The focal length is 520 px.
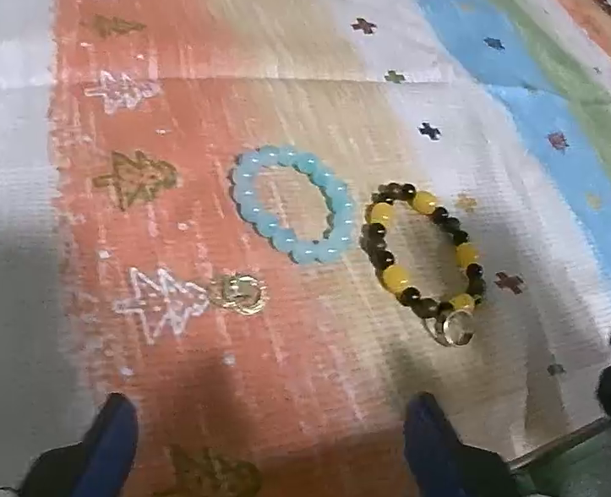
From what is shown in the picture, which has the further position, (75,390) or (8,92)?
(8,92)

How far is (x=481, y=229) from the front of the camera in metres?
0.31

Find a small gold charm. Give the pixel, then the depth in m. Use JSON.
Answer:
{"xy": [240, 295], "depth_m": 0.231}

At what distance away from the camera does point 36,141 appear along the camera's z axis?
0.24 metres

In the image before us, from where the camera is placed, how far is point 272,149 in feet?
0.94

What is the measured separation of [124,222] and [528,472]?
0.20 meters

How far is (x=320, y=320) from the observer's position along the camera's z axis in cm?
23.7

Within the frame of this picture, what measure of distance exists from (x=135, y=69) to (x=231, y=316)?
6.74 inches

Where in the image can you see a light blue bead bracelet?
[292, 204]

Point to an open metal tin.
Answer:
(599, 479)

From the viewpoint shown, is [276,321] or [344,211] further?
[344,211]

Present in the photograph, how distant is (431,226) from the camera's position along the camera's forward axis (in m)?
0.29

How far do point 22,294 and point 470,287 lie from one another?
0.22m

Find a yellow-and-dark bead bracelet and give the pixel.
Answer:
[423, 251]

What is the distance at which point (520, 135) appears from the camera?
374 millimetres

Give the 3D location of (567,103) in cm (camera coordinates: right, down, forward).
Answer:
(25.3, -14.1, 44.3)

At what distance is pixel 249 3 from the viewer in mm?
371

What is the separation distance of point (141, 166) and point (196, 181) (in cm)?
3.0

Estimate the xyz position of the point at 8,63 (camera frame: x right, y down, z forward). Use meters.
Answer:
(-0.178, -0.116, 0.266)

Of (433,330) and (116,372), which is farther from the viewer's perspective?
(433,330)

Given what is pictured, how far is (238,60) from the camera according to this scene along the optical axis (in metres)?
0.33
